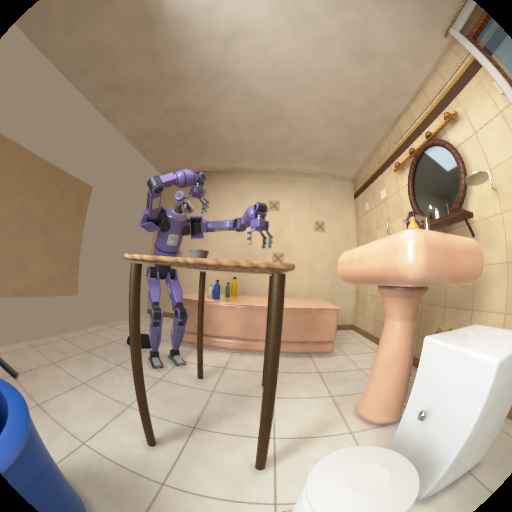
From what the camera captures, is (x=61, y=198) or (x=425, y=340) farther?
(x=61, y=198)

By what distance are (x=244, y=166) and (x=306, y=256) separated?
1.79 metres

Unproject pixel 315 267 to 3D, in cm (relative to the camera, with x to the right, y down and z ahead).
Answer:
(92.1, 17.8, 303.9)

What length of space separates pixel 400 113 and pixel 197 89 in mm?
2192

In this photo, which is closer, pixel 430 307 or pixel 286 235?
pixel 430 307

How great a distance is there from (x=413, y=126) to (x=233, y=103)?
1923mm

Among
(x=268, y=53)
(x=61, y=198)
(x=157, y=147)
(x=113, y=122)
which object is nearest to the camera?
(x=268, y=53)

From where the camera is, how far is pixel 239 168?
10.594ft

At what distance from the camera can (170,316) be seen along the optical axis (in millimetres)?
3085

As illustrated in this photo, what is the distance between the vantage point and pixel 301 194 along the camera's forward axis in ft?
10.43

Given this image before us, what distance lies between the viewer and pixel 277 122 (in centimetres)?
203.6

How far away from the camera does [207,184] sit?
3.30 metres

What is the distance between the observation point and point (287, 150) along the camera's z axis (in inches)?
102.85

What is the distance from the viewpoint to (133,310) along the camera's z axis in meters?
0.58

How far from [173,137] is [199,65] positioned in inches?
50.47

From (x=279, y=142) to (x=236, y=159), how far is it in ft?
2.64

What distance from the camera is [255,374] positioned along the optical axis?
1.44 meters

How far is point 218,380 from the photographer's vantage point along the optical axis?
128.6 cm

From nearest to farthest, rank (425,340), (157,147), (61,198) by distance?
(425,340), (157,147), (61,198)

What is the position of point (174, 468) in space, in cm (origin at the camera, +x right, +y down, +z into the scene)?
(-31.8, 82.9, 42.5)

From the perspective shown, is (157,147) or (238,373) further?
(157,147)

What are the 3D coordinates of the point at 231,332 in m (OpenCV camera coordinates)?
(-0.251, 0.783, 1.961)

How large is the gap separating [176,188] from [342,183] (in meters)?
2.96
